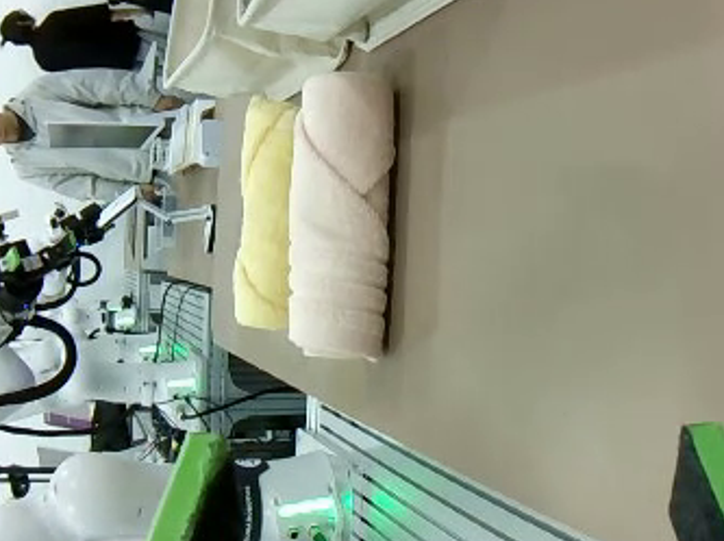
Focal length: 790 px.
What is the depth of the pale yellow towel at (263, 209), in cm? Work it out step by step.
Physical size ~ 21.2 cm
Edges: (259, 326), (267, 100)
Size in the image = sqrt((267 - 259)**2 + (326 - 100)**2) = 226 px
Depth = focal length * physical size / size in the image = 790 * 21.2 / 226 = 74.1 cm
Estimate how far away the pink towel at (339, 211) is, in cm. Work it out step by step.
Physical size ~ 20.9 cm
Edges: (332, 357), (347, 73)
Size in the image = sqrt((347 - 332)**2 + (357 - 73)**2) = 284 px
Depth = focal length * physical size / size in the image = 790 * 20.9 / 284 = 58.1 cm
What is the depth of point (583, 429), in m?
0.383
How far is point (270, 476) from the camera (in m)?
1.022
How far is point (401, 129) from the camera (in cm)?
59.1
